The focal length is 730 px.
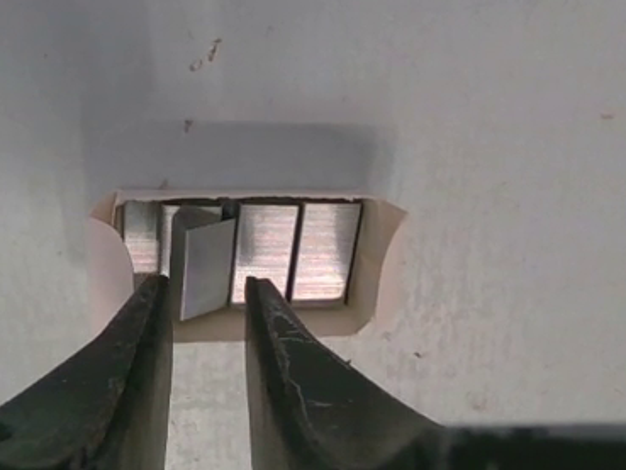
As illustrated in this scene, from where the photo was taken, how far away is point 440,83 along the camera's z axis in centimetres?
15.4

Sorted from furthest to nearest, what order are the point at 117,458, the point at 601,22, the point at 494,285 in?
1. the point at 494,285
2. the point at 601,22
3. the point at 117,458

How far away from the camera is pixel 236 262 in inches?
6.15

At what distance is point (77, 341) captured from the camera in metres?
0.167

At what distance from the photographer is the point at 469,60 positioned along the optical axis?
6.03 inches

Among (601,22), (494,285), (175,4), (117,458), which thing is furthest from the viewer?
(494,285)

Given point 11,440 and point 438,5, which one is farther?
point 438,5

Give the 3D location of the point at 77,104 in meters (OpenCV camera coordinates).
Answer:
(-0.047, -0.026, 0.140)

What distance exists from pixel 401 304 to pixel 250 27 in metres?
0.077

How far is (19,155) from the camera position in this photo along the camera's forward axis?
0.466ft

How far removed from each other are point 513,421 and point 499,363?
0.071 feet

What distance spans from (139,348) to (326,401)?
0.030 metres

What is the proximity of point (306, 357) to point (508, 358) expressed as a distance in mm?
109

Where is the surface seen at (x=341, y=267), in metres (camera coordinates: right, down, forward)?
(0.006, 0.007, 0.165)

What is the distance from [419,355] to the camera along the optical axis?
19.0cm

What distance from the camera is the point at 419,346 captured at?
0.619 ft

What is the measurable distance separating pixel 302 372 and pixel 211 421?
10.1 centimetres

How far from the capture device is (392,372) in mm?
191

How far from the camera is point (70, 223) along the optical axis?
0.152 m

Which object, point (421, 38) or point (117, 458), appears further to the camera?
point (421, 38)

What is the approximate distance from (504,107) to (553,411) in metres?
0.093

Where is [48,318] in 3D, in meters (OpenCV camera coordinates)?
(-0.061, 0.019, 0.162)
